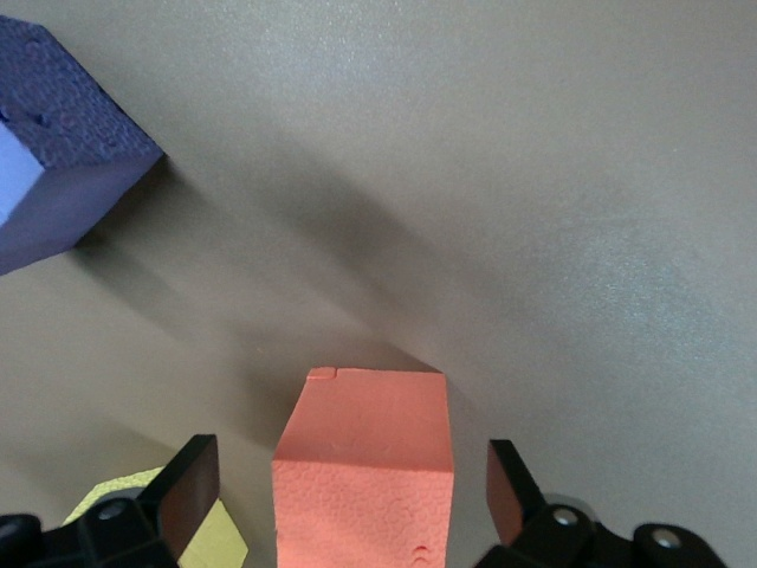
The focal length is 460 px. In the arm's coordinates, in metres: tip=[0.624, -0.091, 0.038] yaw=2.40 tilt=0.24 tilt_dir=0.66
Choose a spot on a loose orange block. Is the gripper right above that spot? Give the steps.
Loose orange block: pixel (363, 468)
Where the gripper would land: (353, 462)
Gap right in the image ≈ 0.005 m
Gap up in the image ≈ 0.010 m
Image right, in the arm's axes = (cos(yaw), sin(yaw)) = (cos(2.40), sin(2.40)) = (-0.737, 0.675)
Image up, in the arm's axes = (-sin(yaw), cos(yaw)) = (-0.675, -0.737)
Move = gap right · image right + gap up · image up = 0.005 · (-0.737, 0.675) + 0.010 · (-0.675, -0.737) = (-0.010, -0.004) m
New position = tip + move = (0.624, -0.091) + (-0.010, -0.004) = (0.614, -0.095) m
Length of the move = √((-0.010)² + (-0.004)²) = 0.011 m
Lined up (within 0.02 m)? 0.011 < 0.02, so yes
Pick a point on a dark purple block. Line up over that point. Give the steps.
Dark purple block: pixel (60, 176)
Where the gripper would land: (353, 462)
Gap right in the image ≈ -0.080 m
Gap up in the image ≈ 0.102 m
Image right, in the arm's axes = (cos(yaw), sin(yaw)) = (cos(2.40), sin(2.40)) = (-0.737, 0.675)
Image up, in the arm's axes = (-sin(yaw), cos(yaw)) = (-0.675, -0.737)
Move = gap right · image right + gap up · image up = -0.080 · (-0.737, 0.675) + 0.102 · (-0.675, -0.737) = (-0.010, -0.129) m
New position = tip + move = (0.624, -0.091) + (-0.010, -0.129) = (0.614, -0.220) m
Length of the move = √((-0.010)² + (-0.129)²) = 0.129 m
Lined up to begin with (within 0.02 m)? 0.129 ≥ 0.02, so no
